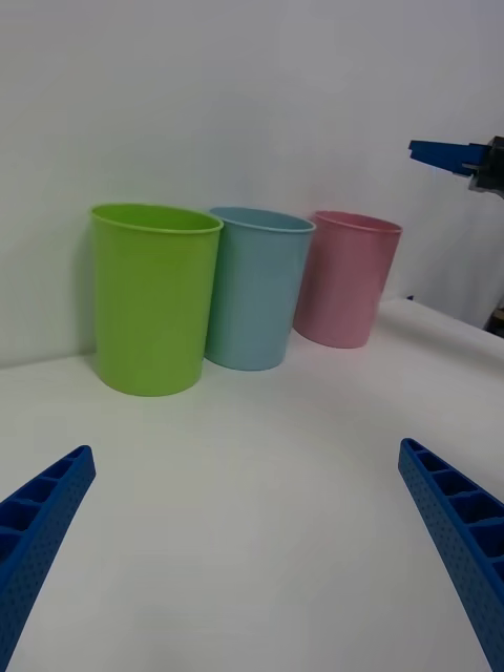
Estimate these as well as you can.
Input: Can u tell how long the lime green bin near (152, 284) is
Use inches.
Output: 9.9
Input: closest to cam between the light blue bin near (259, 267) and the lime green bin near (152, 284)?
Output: lime green bin
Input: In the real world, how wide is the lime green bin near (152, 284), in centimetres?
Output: 13.8
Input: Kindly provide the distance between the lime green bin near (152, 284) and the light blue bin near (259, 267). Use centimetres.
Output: 14.6
